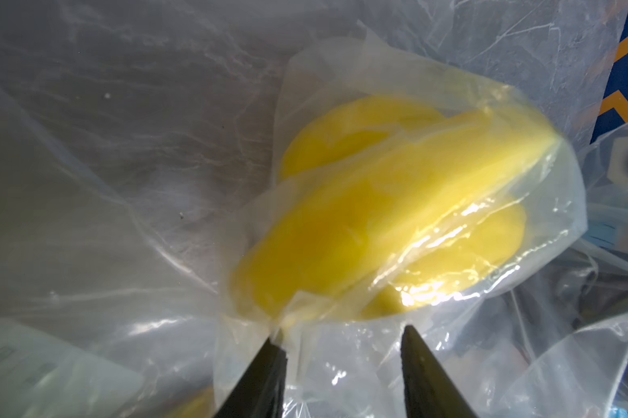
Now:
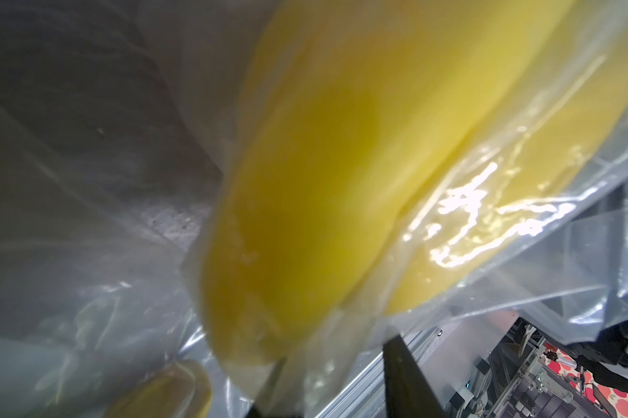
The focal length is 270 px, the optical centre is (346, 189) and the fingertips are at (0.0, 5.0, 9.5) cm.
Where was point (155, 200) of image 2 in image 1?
[210, 259]
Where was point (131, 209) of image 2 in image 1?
[193, 264]
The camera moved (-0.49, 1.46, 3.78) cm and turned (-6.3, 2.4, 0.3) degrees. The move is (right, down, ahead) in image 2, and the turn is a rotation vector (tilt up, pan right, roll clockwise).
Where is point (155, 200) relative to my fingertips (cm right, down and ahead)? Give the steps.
Match in image 1: (210, 259)
Lens distortion: small
Without the rotation = (210, 259) rotated by (6.3, -2.4, -0.3) degrees = (199, 230)
Parallax in x = 199 − 155 = 44 px
Pixels from centre = 199 − 346 = -147 px
Depth = (focal length × move right − pixels from centre × move ahead) / parallax = (270 × (-0.49) − (-147) × 3.78) / 44 = (-132.3 − (-555.66)) / 44 = 423.36 / 44 = 9.6 cm
Right of the camera = (x − centre x) × depth / focal length = (155 − 346) × 9.6 / 270 = -6.8 cm
Down from the camera = (y − centre y) × depth / focal length = (200 − 189) × 9.6 / 270 = 0.4 cm
Offset = (right, down, depth) − fingertips = (-6.8, 0.4, 9.6) − (0.0, 5.0, 9.5) = (-6.8, -4.6, 0.1) cm
Is that point where the fingertips would close? no
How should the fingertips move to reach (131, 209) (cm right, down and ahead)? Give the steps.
Match in image 1: (193, 264)
Lens distortion: small
Without the rotation = (193, 264) rotated by (6.3, -2.4, -0.3) degrees = (182, 235)
Parallax in x = 182 − 131 = 51 px
Pixels from centre = 182 − 346 = -164 px
Depth = (focal length × move right − pixels from centre × move ahead) / parallax = (270 × (-0.49) − (-164) × 3.78) / 51 = (-132.3 − (-619.92)) / 51 = 487.62 / 51 = 9.6 cm
Right of the camera = (x − centre x) × depth / focal length = (131 − 346) × 9.6 / 270 = -7.6 cm
Down from the camera = (y − centre y) × depth / focal length = (209 − 189) × 9.6 / 270 = 0.7 cm
Offset = (right, down, depth) − fingertips = (-7.6, 0.7, 9.6) − (0.0, 5.0, 9.5) = (-7.6, -4.3, 0.1) cm
Is that point where the fingertips would close? no
